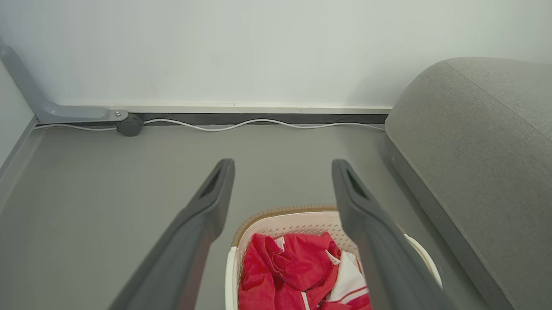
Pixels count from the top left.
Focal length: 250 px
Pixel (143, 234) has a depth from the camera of 434 mm.
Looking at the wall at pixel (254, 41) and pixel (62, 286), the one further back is the wall at pixel (254, 41).
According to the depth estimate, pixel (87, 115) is 520 mm from the camera.
